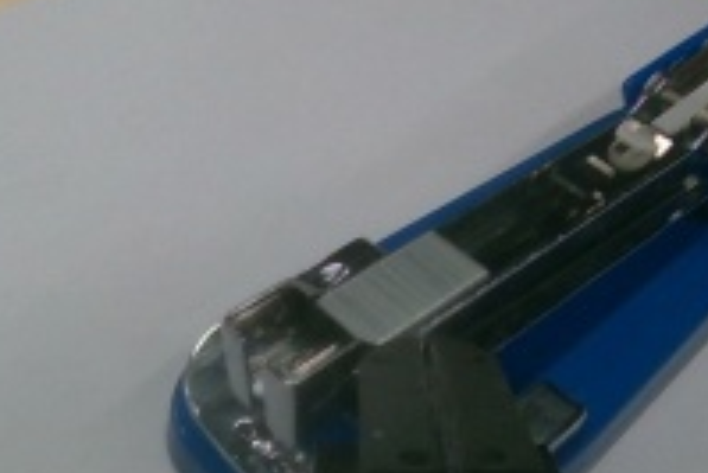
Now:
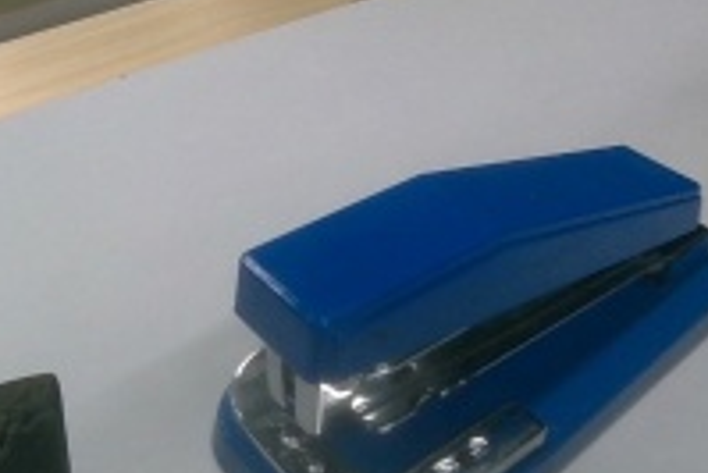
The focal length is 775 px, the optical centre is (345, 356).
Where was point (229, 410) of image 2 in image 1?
[183, 403]
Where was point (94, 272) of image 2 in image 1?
[16, 228]
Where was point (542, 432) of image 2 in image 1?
[581, 415]
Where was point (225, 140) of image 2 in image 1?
[173, 63]
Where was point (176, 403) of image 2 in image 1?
[119, 391]
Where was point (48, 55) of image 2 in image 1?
out of view
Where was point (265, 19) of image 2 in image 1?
out of view
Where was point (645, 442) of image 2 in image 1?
[698, 418]
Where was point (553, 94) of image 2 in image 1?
out of view
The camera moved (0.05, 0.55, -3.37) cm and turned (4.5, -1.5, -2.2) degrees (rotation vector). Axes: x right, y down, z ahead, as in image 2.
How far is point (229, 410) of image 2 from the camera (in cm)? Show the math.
In image 1: (183, 403)
Lens distortion: small
With the camera's turn undone = (183, 403) rotated by (-4.5, 1.5, 2.2) degrees = (200, 458)
Parallax in y = 458 - 410 = 48 px
Pixels from centre = 458 - 356 = 102 px
Depth = (focal length * move down - pixels from centre * move ahead) / parallax = (775 * 0.55 - 102 * (-3.37)) / 48 = (426.25 - (-343.74)) / 48 = 769.99 / 48 = 16.0 cm
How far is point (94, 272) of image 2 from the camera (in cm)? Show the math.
In image 1: (16, 228)
Lens distortion: small
With the camera's turn undone = (16, 228) rotated by (-4.5, 1.5, 2.2) degrees = (47, 279)
Parallax in x = 47 - 94 = -47 px
Pixels from centre = 47 - 345 = -298 px
Depth = (focal length * move right - pixels from centre * move ahead) / parallax = (775 * 0.05 - (-298) * (-3.37)) / (-47) = (38.75 - 1004.26) / (-47) = -965.51 / (-47) = 20.5 cm
